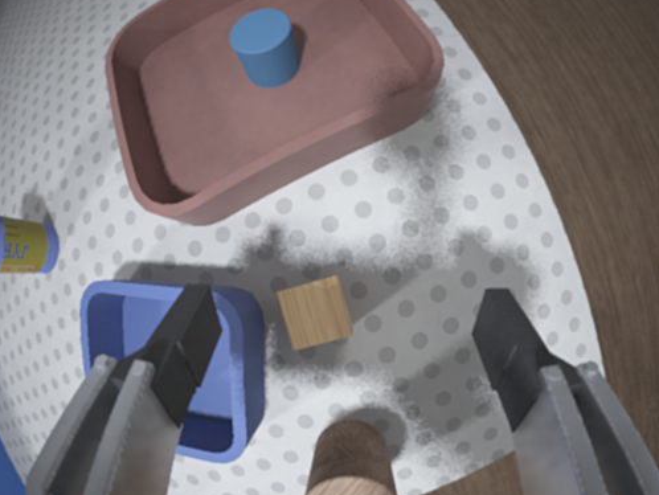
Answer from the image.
In this image, which is closer: the cube seen at (315,313) or the tray seen at (211,404)?
The cube.

am i right that the spot at pixel (257,405) is further from camera than the cylinder seen at (351,483)
True or false?
True.

Looking at this photo, what's the depth of the spot at pixel (62,37)? Answer in inches. Roughly is fine.
10 inches.

How far does the camera sit from the bottle seen at (3,245)? Answer in inches. Roughly is fine.
7 inches.

From where this photo was taken, how far away is the spot at pixel (635,236)? Answer in inches. Roughly is fine.
39 inches.

what is distance between the spot at pixel (344,191) and the bottle seen at (3,245)
Answer in inches. Roughly is fine.
11 inches.

Estimate how far from the lens the spot at pixel (434,248) is. Answer in inches. Roughly is fine.
8 inches.

